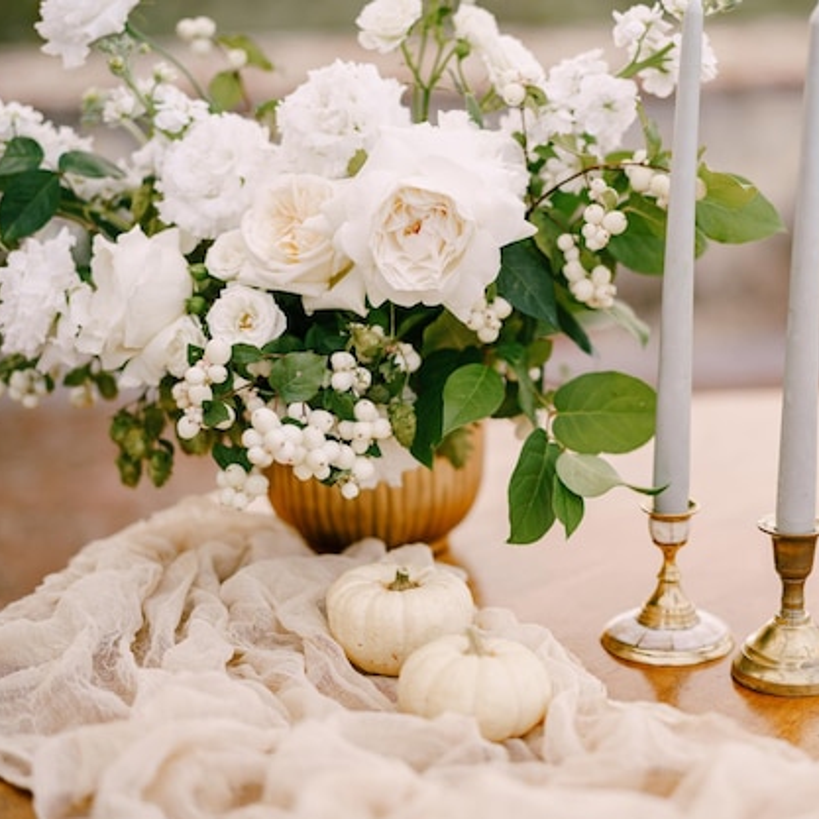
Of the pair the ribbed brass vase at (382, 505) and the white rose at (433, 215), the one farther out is the ribbed brass vase.
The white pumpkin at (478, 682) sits 995 mm from the camera.
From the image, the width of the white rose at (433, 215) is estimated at 103 mm.
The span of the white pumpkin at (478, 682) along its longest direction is 71 mm.
